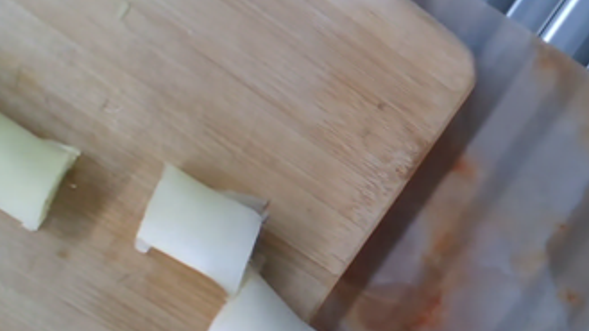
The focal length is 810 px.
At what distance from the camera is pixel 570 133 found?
12.26 inches

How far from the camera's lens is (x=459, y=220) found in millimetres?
315

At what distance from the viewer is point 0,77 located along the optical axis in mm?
290

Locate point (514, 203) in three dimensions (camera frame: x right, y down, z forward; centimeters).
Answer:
(8.7, 1.5, 31.4)

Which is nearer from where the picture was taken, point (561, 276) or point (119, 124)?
point (119, 124)

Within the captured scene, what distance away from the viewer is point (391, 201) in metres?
0.296

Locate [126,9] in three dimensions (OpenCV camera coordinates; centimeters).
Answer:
(-5.7, -5.3, 28.8)

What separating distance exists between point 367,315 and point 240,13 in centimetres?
12.6

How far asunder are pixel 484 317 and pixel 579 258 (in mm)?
46

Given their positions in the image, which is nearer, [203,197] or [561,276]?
[203,197]

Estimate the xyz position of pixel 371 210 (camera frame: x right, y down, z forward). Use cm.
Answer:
(2.8, 1.6, 29.6)

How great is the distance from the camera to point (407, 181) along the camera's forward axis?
11.64 inches

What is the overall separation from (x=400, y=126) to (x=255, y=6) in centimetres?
6.6

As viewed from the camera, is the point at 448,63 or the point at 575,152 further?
the point at 575,152

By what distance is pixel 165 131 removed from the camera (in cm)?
29.2

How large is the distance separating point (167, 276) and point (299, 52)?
93mm

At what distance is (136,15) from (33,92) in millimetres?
44

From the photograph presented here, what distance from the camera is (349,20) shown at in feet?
0.944

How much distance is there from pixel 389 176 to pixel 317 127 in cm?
3.2

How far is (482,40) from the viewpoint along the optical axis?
30.8 cm

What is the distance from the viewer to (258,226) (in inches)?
11.00
